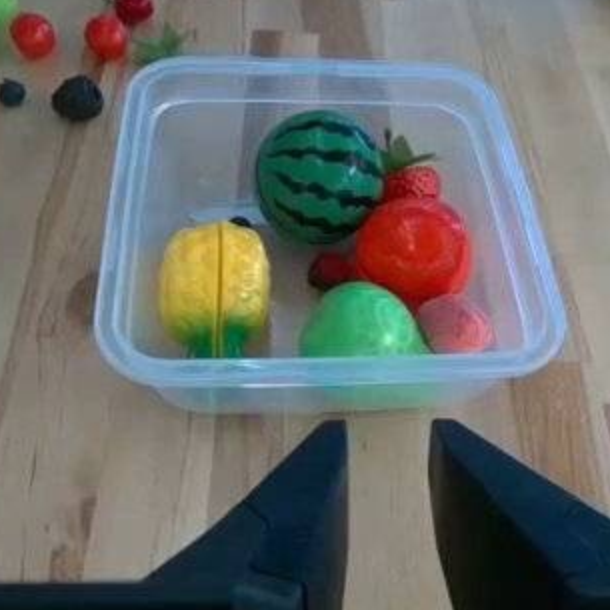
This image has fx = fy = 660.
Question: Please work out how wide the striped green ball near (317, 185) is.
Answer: About 6 cm.

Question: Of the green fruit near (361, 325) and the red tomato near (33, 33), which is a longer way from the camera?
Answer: The red tomato is further away.

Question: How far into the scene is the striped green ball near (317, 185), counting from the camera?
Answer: 30 cm.

